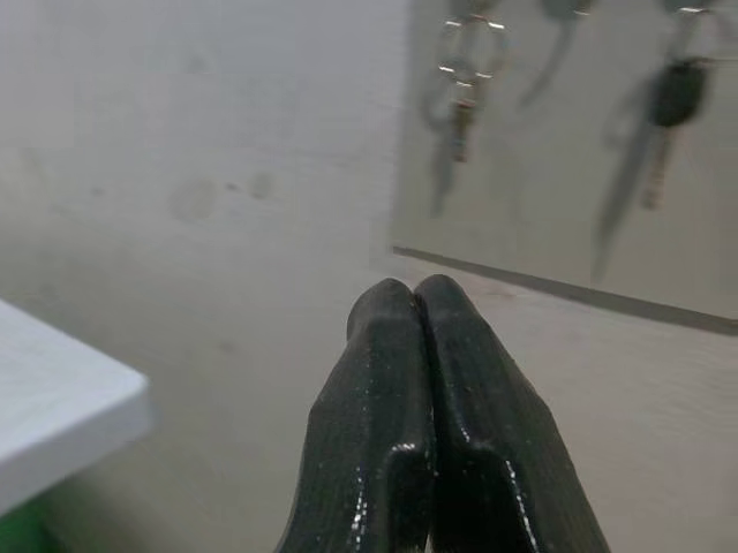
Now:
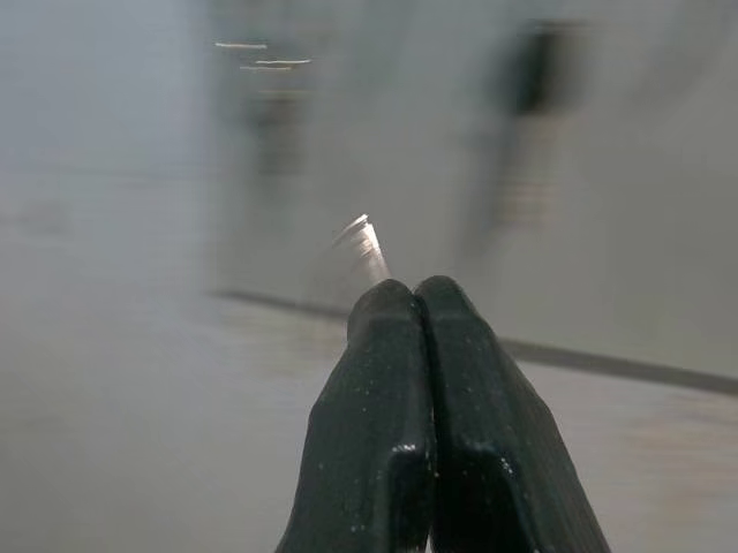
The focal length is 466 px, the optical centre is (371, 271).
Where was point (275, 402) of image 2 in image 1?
hidden
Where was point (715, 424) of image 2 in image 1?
out of view
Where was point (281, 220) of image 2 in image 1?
[454, 195]
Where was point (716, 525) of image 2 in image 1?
out of view
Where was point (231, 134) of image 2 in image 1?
[422, 129]
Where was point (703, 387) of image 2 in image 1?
out of view
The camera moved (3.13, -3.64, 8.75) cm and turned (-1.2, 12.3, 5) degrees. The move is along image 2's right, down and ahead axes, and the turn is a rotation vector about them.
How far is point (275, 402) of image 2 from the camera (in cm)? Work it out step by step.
Match in image 1: hidden, so can't triangulate
Depth: about 30.5 cm
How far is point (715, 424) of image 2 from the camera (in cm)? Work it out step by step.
Match in image 1: out of view, so can't triangulate
Depth: about 21.9 cm
